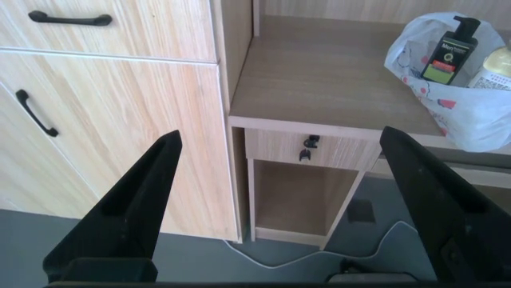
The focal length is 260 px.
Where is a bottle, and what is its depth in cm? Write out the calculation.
Position in the image: (457, 45)
Edge pixels: (439, 42), (466, 59)
Size in the image = √((466 - 439)² + (59 - 42)²) = 32 px
Real size ≈ 6.3 cm
Distance = focal length × real size / size in the image = 260 × 6.3 / 32 = 51.2 cm
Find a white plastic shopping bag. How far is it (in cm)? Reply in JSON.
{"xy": [471, 111], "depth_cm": 43.0}
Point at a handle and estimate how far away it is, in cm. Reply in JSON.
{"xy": [21, 95], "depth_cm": 53.3}
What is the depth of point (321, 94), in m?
0.559
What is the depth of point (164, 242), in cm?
108.3
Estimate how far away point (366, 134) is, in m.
0.501
